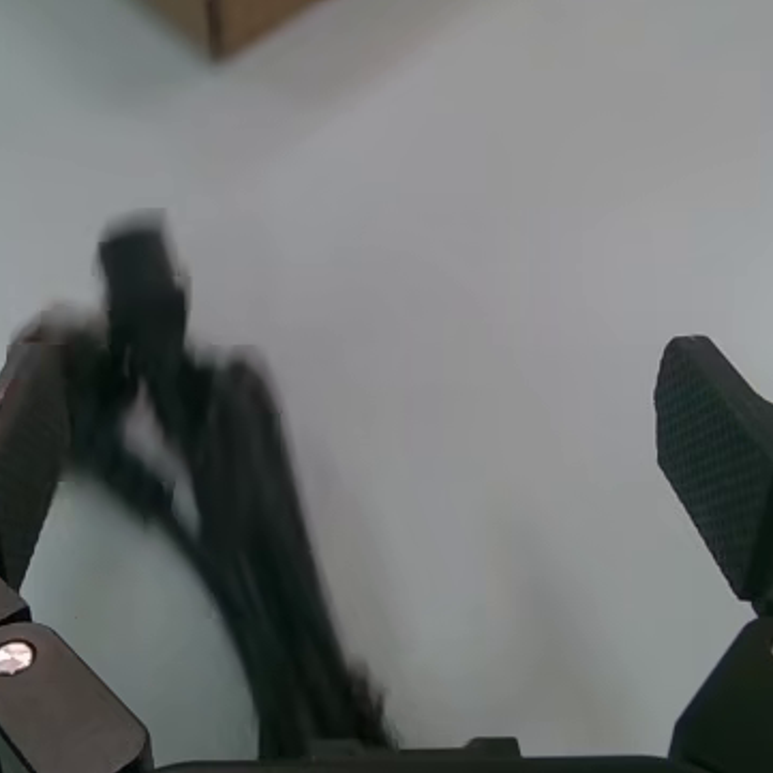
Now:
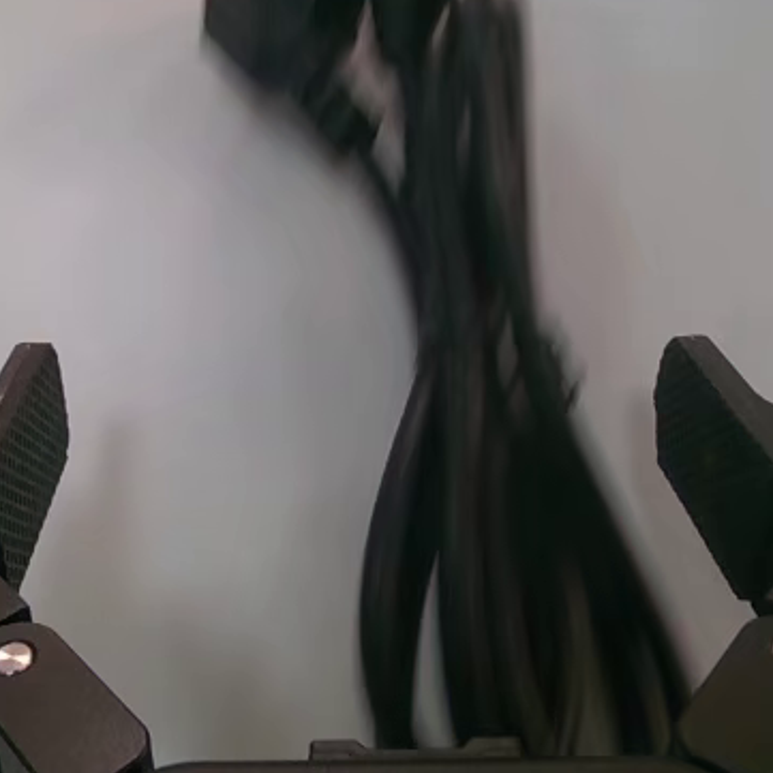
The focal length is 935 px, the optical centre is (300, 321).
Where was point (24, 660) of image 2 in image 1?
on the gripper
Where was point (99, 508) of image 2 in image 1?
out of view
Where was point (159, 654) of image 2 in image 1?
out of view
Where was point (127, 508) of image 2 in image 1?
out of view
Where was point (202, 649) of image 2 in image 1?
out of view
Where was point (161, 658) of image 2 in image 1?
out of view
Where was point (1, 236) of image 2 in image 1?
out of view
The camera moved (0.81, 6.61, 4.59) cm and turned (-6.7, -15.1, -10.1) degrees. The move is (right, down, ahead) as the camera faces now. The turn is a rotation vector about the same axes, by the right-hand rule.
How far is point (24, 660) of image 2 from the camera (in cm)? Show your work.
Match in image 1: it moves with the camera, so can't triangulate
Estimated depth ~ 8.6 cm
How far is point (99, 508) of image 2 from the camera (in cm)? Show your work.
Match in image 1: out of view, so can't triangulate
Estimated depth ~ 20.4 cm
